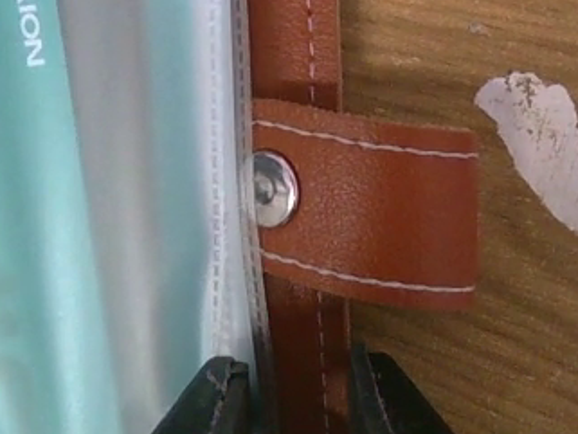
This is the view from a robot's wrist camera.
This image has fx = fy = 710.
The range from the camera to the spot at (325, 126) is 8 cm.
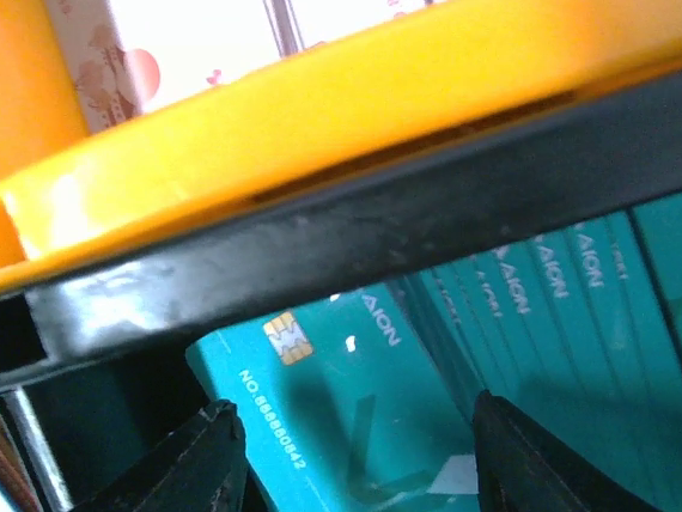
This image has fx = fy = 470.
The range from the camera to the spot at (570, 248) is 10 cm.
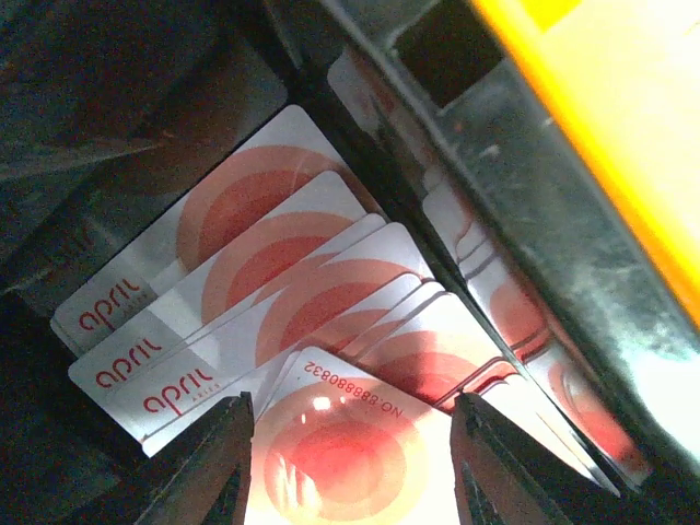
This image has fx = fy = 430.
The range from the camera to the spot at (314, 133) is 10 cm.
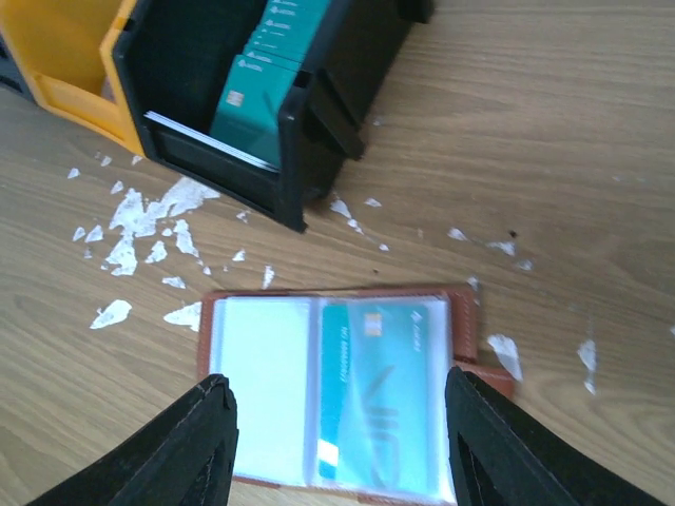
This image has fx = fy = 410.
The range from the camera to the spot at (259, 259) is 25 cm.
